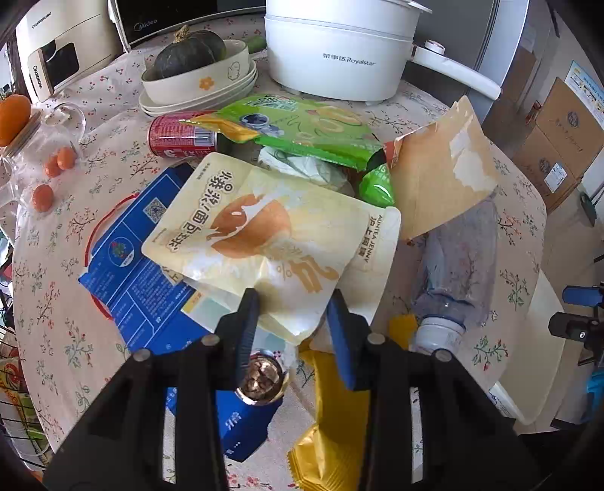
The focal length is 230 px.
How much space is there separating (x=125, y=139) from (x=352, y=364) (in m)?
0.369

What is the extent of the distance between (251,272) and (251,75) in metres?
0.262

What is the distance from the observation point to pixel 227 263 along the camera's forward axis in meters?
0.123

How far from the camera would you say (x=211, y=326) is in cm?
12.8

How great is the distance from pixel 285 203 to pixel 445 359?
119 millimetres

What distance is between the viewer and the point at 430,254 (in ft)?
0.570

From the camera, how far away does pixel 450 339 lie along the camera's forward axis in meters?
0.100

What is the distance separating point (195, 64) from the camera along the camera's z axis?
198 mm

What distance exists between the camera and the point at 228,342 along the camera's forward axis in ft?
0.254

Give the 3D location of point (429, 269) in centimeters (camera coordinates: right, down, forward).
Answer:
(11.3, 2.6, 16.7)

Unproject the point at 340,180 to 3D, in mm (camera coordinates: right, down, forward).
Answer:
(33, -39, 154)

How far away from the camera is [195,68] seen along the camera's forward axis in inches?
7.91

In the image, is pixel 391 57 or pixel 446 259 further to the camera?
pixel 391 57

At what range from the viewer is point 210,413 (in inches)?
1.78

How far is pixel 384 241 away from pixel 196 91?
0.809 ft

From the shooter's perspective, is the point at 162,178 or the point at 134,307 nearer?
the point at 134,307

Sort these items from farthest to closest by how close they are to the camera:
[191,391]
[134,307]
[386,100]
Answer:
[386,100], [134,307], [191,391]

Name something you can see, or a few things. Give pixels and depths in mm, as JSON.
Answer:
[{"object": "cream bread wrapper", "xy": [264, 242], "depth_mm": 130}]
